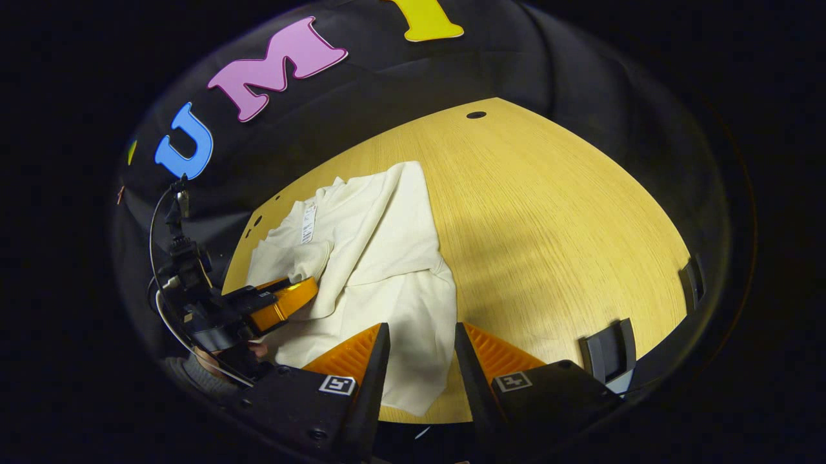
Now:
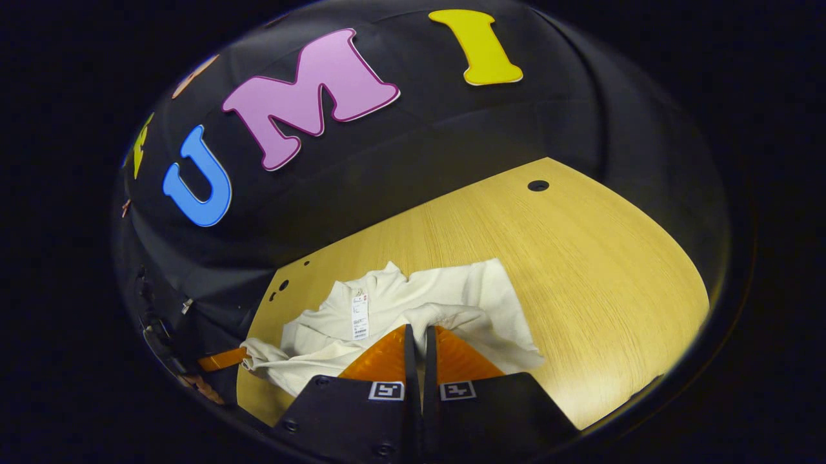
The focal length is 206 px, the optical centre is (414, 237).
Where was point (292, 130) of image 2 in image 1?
[261, 90]
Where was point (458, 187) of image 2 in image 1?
[405, 122]
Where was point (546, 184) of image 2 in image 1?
[483, 114]
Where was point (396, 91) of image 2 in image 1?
[345, 52]
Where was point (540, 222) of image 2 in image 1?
[465, 140]
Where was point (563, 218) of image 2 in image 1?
[487, 137]
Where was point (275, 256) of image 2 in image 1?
[250, 197]
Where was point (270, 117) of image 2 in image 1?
[245, 84]
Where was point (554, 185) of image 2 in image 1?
[490, 114]
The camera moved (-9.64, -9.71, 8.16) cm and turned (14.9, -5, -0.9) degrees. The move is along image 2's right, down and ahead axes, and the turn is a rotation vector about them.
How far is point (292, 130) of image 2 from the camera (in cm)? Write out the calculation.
Same point in image 1: (261, 90)
Lens distortion: too large to triangulate
Estimated depth ≈ 33.6 cm
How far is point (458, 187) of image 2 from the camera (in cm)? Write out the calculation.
Same point in image 1: (405, 122)
Lens distortion: too large to triangulate
Estimated depth ≈ 57.2 cm
